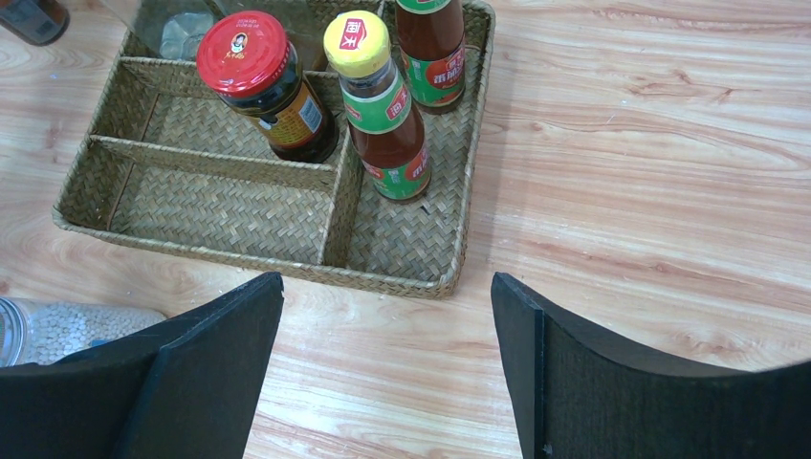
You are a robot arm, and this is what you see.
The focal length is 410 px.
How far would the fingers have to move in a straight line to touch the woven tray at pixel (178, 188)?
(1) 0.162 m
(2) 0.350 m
(2)
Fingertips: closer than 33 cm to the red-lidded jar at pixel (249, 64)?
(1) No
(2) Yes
(2)
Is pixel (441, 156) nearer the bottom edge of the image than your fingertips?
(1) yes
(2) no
(2)
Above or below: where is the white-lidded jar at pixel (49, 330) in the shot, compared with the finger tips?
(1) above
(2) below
(2)
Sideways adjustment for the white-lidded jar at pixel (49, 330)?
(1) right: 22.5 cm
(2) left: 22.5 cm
(2)
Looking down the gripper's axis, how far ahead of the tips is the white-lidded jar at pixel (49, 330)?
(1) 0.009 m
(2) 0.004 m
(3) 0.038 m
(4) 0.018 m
(3)
